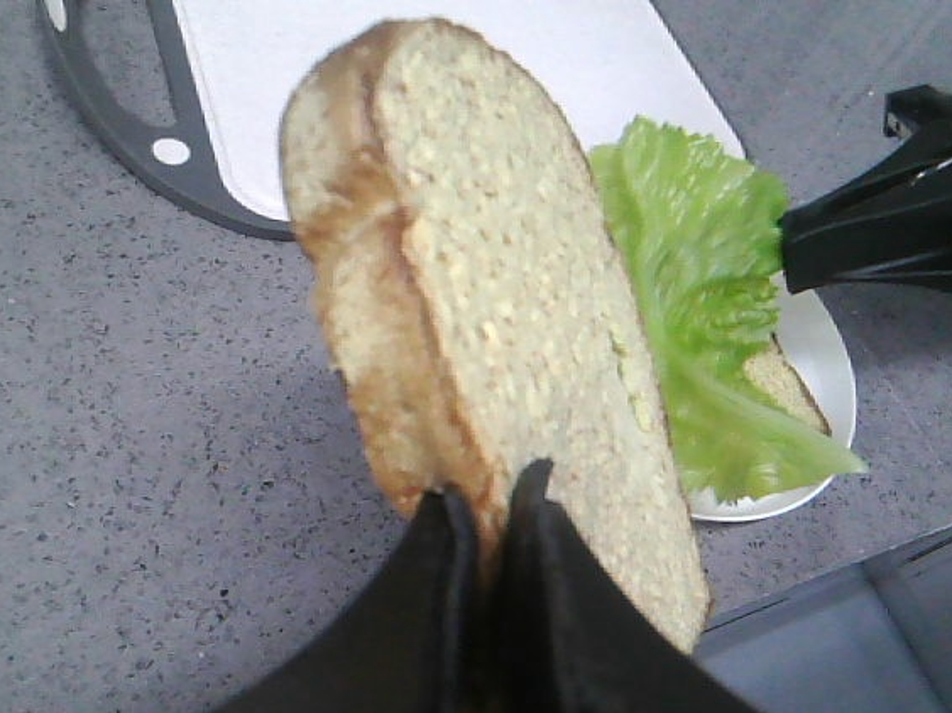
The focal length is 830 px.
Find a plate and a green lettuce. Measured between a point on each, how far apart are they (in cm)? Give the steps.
Plate: pixel (809, 337), depth: about 41.6 cm
Green lettuce: pixel (692, 212), depth: about 32.6 cm
Difference in the image plane: about 9.1 cm
Depth difference = 41.6 - 32.6 = 9.0 cm
Total distance = sqrt(difference in the image plane^2 + depth difference^2) = sqrt(9.1^2 + 9.0^2) = 12.8 cm
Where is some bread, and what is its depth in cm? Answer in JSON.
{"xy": [474, 299], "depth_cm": 12.4}
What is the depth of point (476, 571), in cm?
11.1
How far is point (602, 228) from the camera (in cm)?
18.1
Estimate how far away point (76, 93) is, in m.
0.357
